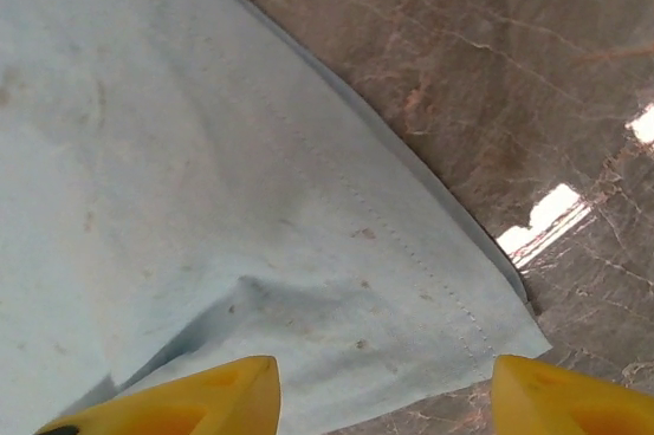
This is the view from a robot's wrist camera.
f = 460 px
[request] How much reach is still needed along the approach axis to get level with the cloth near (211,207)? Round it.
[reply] Depth-wise, along the approach, the cloth near (211,207) lies in front of the fingers by 5 centimeters.
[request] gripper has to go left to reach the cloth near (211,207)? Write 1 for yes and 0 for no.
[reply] 1
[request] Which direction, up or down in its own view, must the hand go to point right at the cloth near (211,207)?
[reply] For the fingers to point right at the cloth near (211,207), the wrist-cam view says move up.
